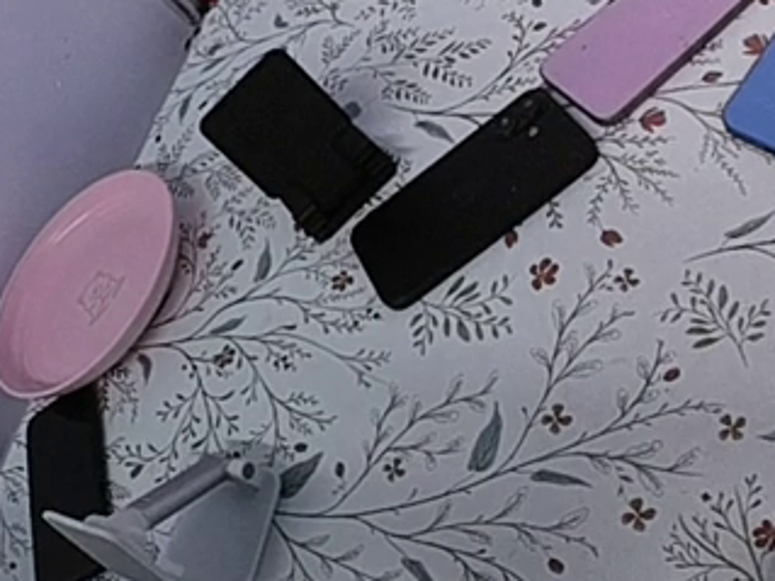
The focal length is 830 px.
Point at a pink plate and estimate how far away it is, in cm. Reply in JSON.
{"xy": [88, 283], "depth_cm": 64.2}
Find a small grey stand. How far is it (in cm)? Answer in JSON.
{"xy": [224, 557], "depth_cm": 44.3}
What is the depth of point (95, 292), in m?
0.632
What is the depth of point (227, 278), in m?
0.556
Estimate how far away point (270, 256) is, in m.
0.540
